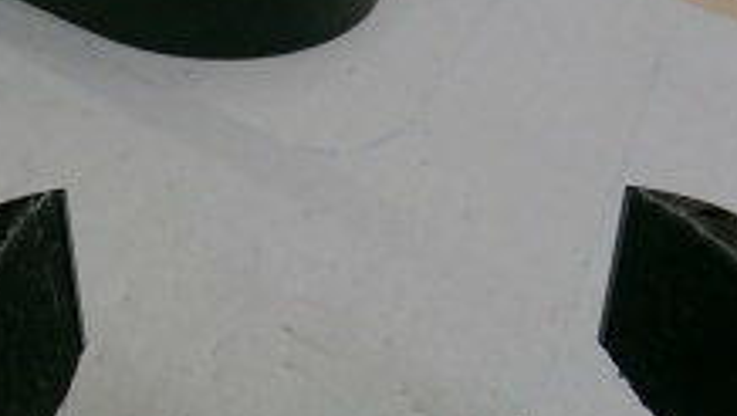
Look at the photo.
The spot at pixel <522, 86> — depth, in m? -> ~0.288 metres
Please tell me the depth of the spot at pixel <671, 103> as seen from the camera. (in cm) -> ~29.9 centimetres
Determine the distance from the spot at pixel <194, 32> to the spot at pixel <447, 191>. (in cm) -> ~10.4 centimetres
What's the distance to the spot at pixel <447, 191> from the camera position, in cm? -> ~23.8 centimetres
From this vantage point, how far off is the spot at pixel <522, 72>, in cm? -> ~29.6 centimetres
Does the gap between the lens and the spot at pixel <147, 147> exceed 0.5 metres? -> no
